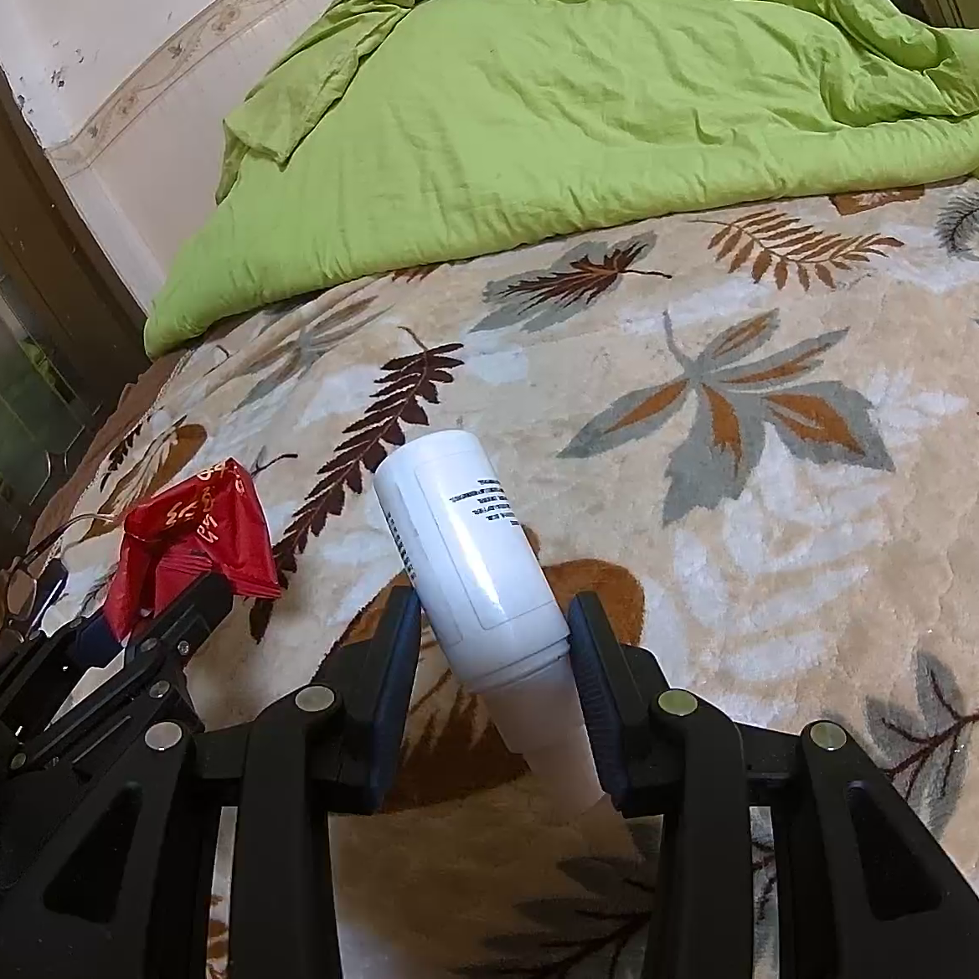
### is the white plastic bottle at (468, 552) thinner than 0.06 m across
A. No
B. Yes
B

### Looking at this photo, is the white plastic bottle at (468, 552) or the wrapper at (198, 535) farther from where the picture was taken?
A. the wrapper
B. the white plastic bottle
A

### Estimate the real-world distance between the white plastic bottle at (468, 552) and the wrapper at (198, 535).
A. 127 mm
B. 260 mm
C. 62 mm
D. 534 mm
A

